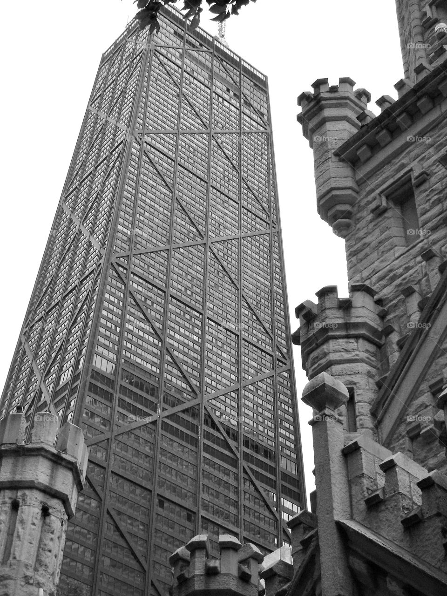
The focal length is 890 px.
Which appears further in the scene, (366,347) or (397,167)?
(397,167)

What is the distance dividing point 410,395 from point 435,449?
925 millimetres

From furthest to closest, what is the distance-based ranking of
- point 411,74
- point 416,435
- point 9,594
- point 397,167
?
1. point 411,74
2. point 397,167
3. point 9,594
4. point 416,435

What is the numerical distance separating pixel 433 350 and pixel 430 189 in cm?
377

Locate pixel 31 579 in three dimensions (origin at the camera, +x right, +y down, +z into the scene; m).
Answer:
(-2.56, 3.76, 11.86)

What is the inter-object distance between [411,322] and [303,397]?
231cm

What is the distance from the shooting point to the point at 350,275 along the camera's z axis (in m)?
13.1

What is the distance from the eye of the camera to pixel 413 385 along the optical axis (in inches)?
390

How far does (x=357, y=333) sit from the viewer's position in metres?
10.9

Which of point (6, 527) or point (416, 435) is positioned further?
point (6, 527)

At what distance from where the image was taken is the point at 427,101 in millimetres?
14148

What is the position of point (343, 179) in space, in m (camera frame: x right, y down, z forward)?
(1.97, -1.94, 14.63)

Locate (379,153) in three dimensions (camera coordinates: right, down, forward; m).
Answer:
(2.58, -2.38, 14.69)

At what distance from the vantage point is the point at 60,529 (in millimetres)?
12969

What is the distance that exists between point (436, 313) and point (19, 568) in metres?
6.42

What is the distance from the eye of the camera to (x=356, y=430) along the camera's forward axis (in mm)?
9969

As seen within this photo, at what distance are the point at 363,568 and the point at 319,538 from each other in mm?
560

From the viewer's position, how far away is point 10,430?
44.6ft

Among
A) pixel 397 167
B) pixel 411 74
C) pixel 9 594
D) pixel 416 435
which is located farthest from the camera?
pixel 411 74

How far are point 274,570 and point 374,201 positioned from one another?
635cm

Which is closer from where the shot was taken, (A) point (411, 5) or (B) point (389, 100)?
(B) point (389, 100)

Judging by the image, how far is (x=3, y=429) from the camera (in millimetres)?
13664

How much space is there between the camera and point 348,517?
26.9ft
